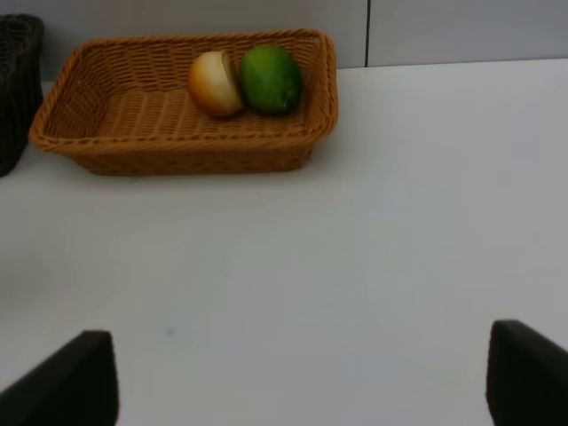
For the green fruit located at (271,75), is its width over 0.13m? Yes or no? No.
Estimate the distance from the camera to the tan basket located at (119,113). Report lengths in m. Roughly is fine. Reply in plain English. The tan basket located at (119,113) has a depth from the camera of 0.58m.
how far away is the dark basket located at (20,30) from the camera in this shot
Report lengths in m. Roughly is fine. Reply in plain English. In camera coordinates, the dark basket located at (20,30) has a depth of 0.57m.
